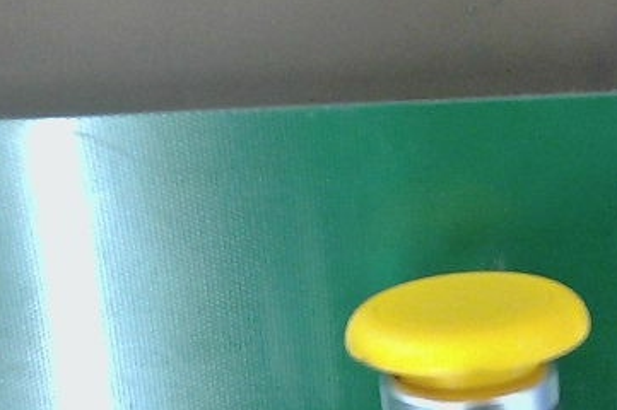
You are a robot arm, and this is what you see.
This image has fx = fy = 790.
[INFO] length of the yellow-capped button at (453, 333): 4.2 centimetres
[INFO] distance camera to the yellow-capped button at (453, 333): 13.2 centimetres
